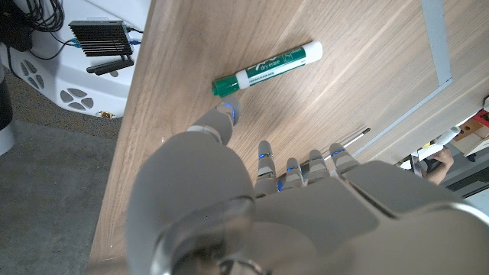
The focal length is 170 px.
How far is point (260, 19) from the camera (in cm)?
15.6
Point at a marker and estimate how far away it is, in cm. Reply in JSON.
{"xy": [267, 69], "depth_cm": 17.4}
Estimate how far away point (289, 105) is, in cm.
24.1
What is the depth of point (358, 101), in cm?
27.7
